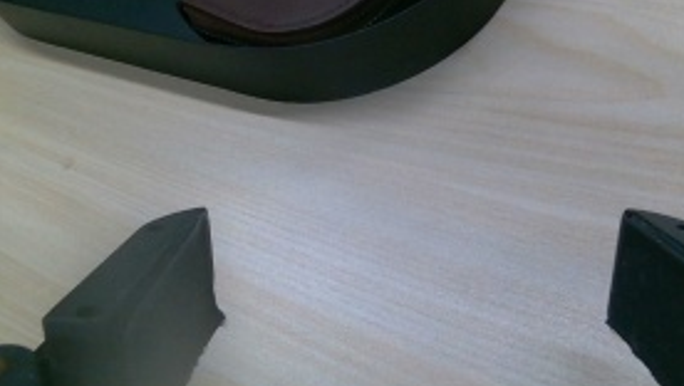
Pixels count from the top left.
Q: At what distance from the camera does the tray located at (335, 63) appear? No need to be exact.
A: 180 mm from the camera.
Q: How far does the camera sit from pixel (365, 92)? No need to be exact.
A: Somewhere near 196 mm.
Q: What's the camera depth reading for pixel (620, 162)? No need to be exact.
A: Close to 156 mm.
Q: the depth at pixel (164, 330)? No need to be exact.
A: I'd say 80 mm.
